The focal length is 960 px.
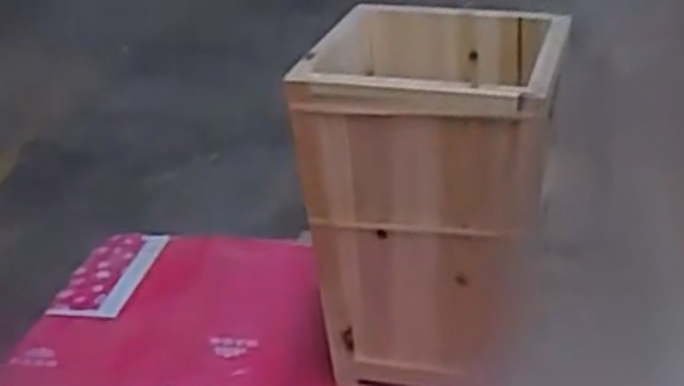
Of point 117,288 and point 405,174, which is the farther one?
point 117,288

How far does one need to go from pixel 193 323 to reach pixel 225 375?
116 millimetres

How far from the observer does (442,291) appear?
98.7 centimetres

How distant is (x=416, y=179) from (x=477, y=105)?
10.5cm

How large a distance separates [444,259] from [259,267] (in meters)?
0.440

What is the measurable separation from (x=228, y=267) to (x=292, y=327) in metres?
0.218

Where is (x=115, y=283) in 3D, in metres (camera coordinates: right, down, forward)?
(-0.304, 0.122, 1.321)

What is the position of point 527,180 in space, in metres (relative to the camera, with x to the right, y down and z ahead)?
(0.174, -0.011, 0.888)

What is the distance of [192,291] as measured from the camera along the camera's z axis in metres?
1.323

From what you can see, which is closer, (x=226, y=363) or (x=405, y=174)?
(x=405, y=174)

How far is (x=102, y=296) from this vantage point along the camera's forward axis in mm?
1274

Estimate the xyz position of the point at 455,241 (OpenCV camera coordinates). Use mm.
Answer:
(113, 48, 944)

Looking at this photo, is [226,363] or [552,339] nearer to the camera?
[552,339]

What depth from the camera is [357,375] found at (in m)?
1.060

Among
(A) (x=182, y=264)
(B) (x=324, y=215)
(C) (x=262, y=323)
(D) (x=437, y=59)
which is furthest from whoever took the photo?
(A) (x=182, y=264)

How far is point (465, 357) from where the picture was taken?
1.012 m

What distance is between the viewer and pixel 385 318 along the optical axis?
1.021m

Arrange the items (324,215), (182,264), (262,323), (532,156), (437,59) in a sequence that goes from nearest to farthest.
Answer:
(532,156)
(324,215)
(437,59)
(262,323)
(182,264)

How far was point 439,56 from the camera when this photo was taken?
1055 millimetres

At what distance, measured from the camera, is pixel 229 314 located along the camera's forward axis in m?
1.234

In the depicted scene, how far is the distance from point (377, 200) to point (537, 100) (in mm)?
199

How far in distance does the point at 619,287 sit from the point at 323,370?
361mm

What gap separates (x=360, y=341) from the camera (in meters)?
1.044
